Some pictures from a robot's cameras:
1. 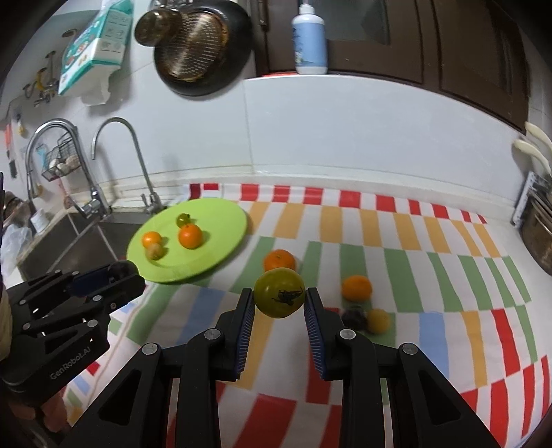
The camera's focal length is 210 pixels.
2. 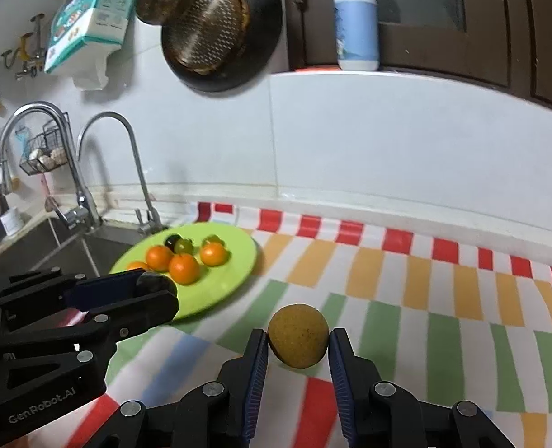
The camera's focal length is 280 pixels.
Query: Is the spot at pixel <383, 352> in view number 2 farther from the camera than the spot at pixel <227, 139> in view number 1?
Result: No.
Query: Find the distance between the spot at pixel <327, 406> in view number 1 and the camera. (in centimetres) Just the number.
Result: 14.3
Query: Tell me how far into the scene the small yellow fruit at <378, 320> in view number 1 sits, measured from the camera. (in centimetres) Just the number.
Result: 18.8
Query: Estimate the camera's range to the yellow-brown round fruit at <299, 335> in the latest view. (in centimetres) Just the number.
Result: 10.6
